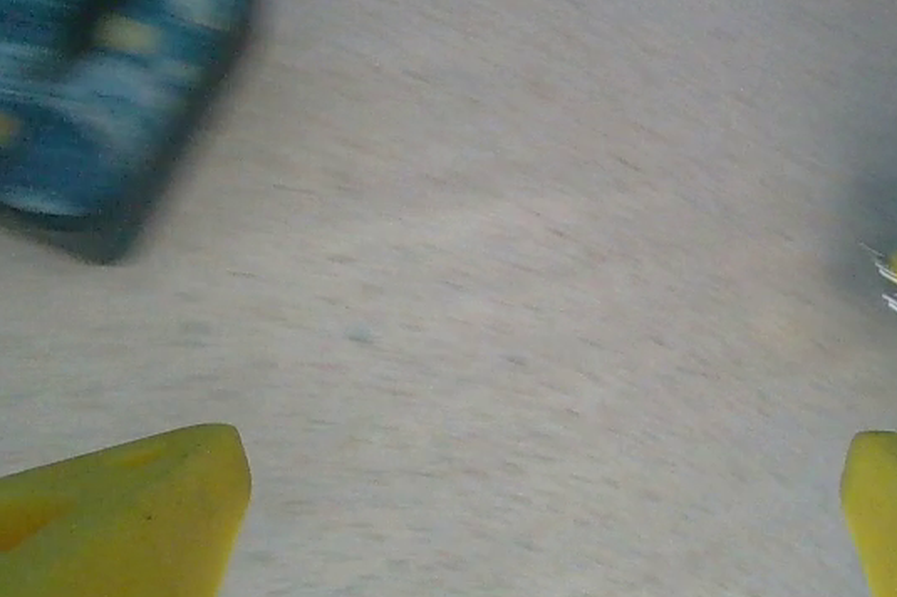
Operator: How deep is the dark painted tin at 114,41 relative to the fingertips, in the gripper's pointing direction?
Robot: 12.8 centimeters more.
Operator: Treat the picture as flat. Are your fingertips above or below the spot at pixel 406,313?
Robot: In the picture, the fingertips are below the spot at pixel 406,313.
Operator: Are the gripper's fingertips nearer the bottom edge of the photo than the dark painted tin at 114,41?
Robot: Yes.
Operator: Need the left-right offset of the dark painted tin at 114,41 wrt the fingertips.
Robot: Approximately 12.9 centimeters left.
